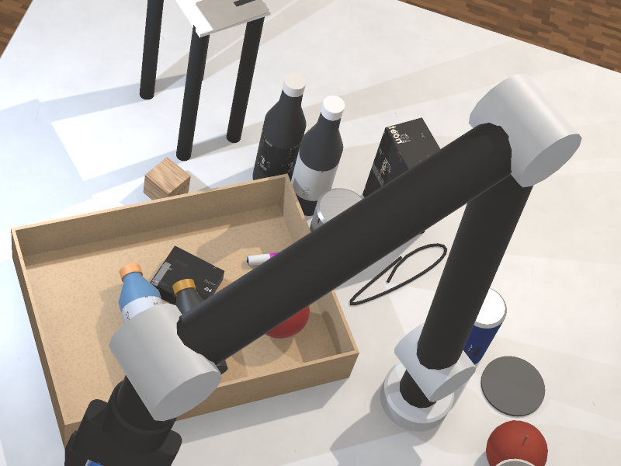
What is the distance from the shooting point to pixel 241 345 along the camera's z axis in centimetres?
124.5

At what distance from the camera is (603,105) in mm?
2208

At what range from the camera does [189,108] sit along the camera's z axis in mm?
1905

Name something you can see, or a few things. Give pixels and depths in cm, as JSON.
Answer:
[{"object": "bottle", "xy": [282, 131], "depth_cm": 188.4}]

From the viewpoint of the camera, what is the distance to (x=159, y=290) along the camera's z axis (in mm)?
1859

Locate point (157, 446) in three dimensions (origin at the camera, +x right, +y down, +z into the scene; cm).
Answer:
(-15.0, 20.9, 131.0)

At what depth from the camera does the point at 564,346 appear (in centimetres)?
194.3

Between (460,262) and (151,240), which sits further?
(151,240)

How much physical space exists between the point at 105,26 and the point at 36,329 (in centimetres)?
58.0

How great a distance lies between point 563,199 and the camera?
2.089 m

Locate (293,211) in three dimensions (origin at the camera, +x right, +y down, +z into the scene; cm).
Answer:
(-2.4, -3.1, 192.9)

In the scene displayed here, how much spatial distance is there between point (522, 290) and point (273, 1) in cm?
64.2

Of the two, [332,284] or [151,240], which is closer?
[332,284]

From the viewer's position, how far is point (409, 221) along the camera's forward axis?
1.254 metres

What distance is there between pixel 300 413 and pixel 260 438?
0.219ft

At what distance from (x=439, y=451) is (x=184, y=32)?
0.795 m

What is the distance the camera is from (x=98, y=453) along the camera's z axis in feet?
4.417
